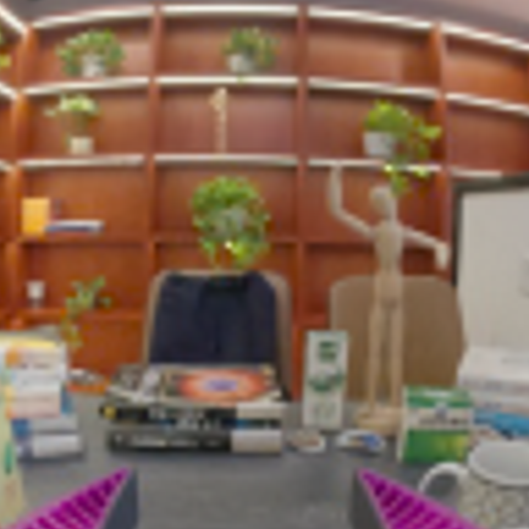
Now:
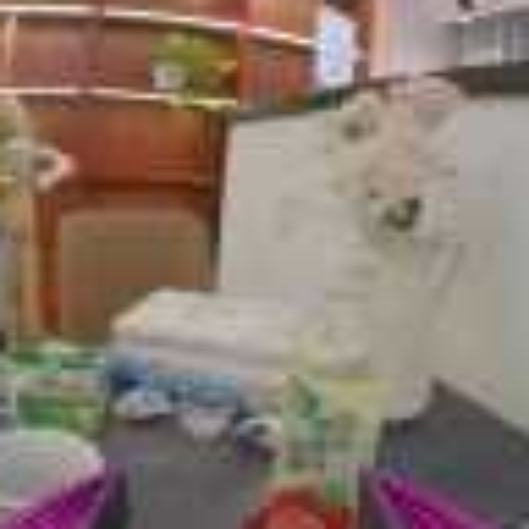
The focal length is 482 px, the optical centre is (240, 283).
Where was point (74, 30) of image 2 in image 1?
[281, 99]
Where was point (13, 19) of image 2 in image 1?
[222, 89]
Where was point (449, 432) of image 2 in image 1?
out of view
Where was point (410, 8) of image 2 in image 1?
out of view
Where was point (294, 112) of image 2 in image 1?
out of view
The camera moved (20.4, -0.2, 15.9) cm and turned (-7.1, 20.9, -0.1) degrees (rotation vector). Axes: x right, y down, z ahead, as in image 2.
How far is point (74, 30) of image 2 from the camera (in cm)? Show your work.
Same point in image 1: (281, 99)
Lens distortion: too large to triangulate
Estimated depth ≈ 217.3 cm
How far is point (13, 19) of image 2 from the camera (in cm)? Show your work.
Same point in image 1: (222, 89)
Lens distortion: too large to triangulate
Estimated depth ≈ 196.6 cm
